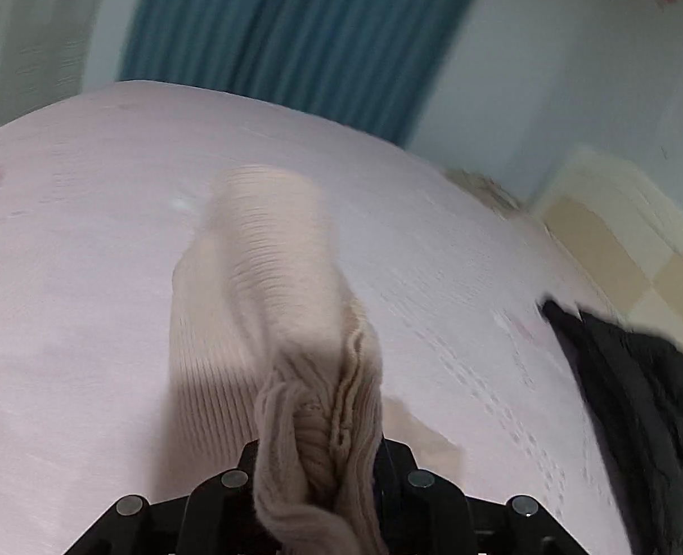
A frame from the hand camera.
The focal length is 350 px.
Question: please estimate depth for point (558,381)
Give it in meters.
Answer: roughly 0.506m

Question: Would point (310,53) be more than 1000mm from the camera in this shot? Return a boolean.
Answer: true

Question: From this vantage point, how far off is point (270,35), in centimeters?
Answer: roughly 159.5cm

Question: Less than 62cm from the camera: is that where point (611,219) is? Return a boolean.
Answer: false

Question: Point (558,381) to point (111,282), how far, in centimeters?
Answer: roughly 68.0cm

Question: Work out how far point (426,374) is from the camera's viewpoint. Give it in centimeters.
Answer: roughly 38.6cm

